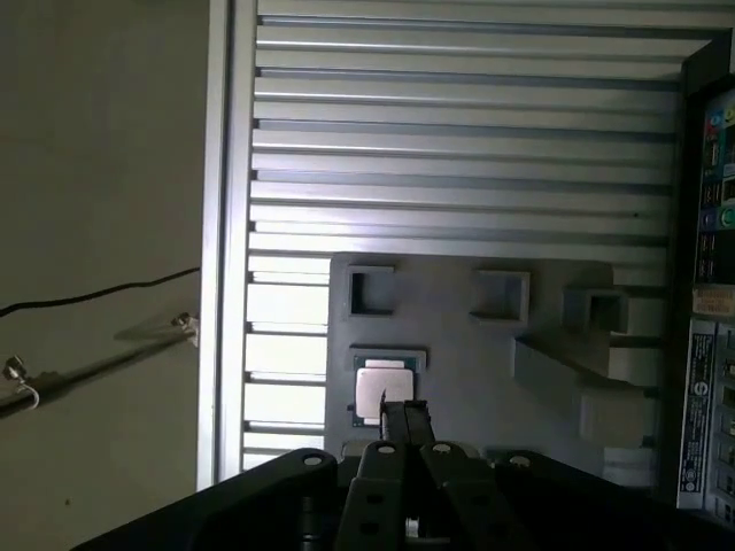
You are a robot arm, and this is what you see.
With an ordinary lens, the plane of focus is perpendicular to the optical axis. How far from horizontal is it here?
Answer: About 2 degrees.
